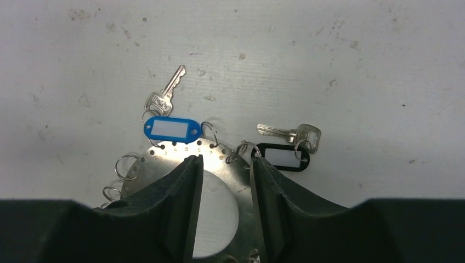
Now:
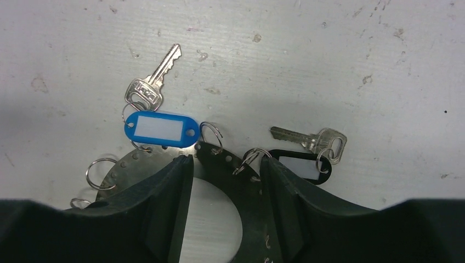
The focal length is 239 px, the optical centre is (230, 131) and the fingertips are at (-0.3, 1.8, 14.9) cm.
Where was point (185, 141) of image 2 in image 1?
[189, 137]
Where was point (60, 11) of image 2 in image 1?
[100, 47]
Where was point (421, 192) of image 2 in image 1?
[392, 177]
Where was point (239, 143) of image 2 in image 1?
[232, 139]
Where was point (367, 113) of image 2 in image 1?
[336, 109]
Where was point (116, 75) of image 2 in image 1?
[138, 91]
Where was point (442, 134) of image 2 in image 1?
[404, 124]
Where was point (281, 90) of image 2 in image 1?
[263, 95]
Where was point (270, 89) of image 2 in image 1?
[255, 95]
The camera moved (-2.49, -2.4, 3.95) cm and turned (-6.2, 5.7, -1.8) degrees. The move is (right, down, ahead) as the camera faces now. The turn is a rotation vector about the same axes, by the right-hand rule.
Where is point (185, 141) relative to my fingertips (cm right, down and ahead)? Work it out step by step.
Same point in image 1: (189, 137)
Lens distortion: small
Corrected for the turn = (189, 137) rotated by (6.2, -5.7, 1.8) degrees = (164, 109)
Disparity in y = 109 - 141 = -32 px
Pixels from centre = 109 - 131 = -22 px
Depth = (focal length * move down - pixels from centre * move ahead) / disparity = (239 * (-2.4) - (-22) * 3.95) / (-32) = (-573.6 - (-86.9)) / (-32) = -486.7 / (-32) = 15.2 cm
Right of the camera = (x - centre x) * depth / focal length = (185 - 230) * 15.2 / 239 = -2.9 cm
Down from the camera = (y - centre y) * depth / focal length = (141 - 131) * 15.2 / 239 = 0.6 cm
Offset = (right, down, depth) - fingertips = (-2.9, 0.6, 15.2) - (-0.3, 1.8, 14.9) = (-2.6, -1.2, 0.3) cm
Between the fingers? maybe
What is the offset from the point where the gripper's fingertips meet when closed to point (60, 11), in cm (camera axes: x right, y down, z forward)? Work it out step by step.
Same point in image 1: (100, 47)
Lens distortion: small
Corrected for the turn = (100, 47) rotated by (6.2, -5.7, 1.8) degrees = (63, 5)
Disparity in y = 5 - 11 = -6 px, too small to triangulate
Estimated depth ≈ 15.6 cm
Right of the camera ≈ -11.3 cm
Down from the camera ≈ -8.0 cm
Offset = (right, down, depth) - fingertips = (-11.3, -8.0, 15.6) - (-0.3, 1.8, 14.9) = (-11.0, -9.8, 0.7) cm
Between the fingers? no
